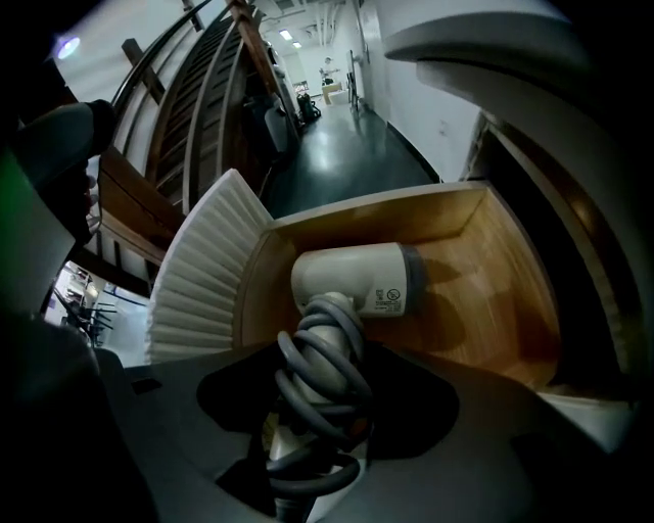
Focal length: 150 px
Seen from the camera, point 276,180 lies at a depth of 1.5 m.
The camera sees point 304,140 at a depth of 2.0 m.
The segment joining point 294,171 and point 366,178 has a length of 0.8 m.
